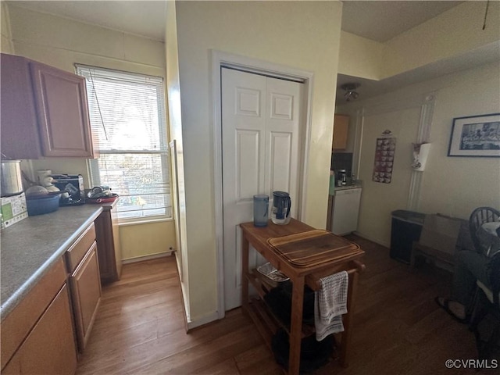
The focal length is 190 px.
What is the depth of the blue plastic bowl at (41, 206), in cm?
148.0
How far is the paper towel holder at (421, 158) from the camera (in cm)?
249.6
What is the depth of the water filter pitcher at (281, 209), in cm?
153.2
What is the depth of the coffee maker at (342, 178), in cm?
333.8
